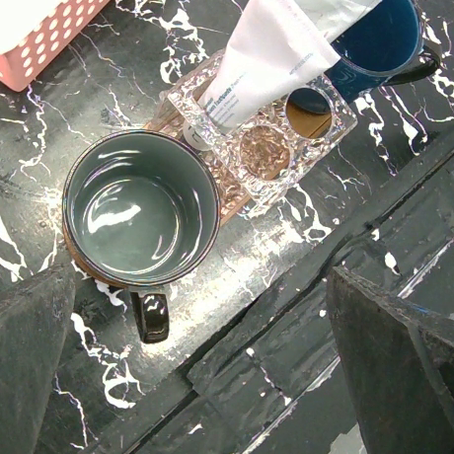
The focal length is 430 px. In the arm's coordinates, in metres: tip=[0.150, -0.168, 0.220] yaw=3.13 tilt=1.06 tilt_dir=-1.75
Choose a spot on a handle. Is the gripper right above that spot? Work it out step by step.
Handle: pixel (147, 302)
Spot straight below the gripper: (154, 282)
Error right in the image ≈ -0.002 m
Error up in the image ≈ -0.011 m
Image right, in the arm's axes = (cos(yaw), sin(yaw)) = (cos(3.13), sin(3.13)) = (-1.000, 0.012)
Image up, in the arm's axes = (-sin(yaw), cos(yaw)) = (-0.012, -1.000)
Move = error right × image right + error up × image up = -0.002 × (-1.000, 0.012) + (-0.011) × (-0.012, -1.000) = (0.002, 0.011) m
Target = tip + move = (0.150, -0.168) + (0.002, 0.011) = (0.152, -0.157) m
Length of the move = √(0.002² + 0.011²) = 0.011 m
Lined up (within 0.02 m)? 0.011 < 0.02, so yes
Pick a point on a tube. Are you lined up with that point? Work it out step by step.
Tube: pixel (278, 55)
Spot straight below the gripper: (154, 282)
Error right in the image ≈ 0.046 m
Error up in the image ≈ 0.106 m
Image right, in the arm's axes = (cos(yaw), sin(yaw)) = (cos(3.13), sin(3.13)) = (-1.000, 0.012)
Image up, in the arm's axes = (-sin(yaw), cos(yaw)) = (-0.012, -1.000)
Move = error right × image right + error up × image up = 0.046 × (-1.000, 0.012) + 0.106 × (-0.012, -1.000) = (-0.047, -0.105) m
Target = tip + move = (0.150, -0.168) + (-0.047, -0.105) = (0.103, -0.273) m
Length of the move = √((-0.047)² + (-0.105)²) = 0.115 m
Lined up (within 0.02 m)? 0.115 ≥ 0.02, so no
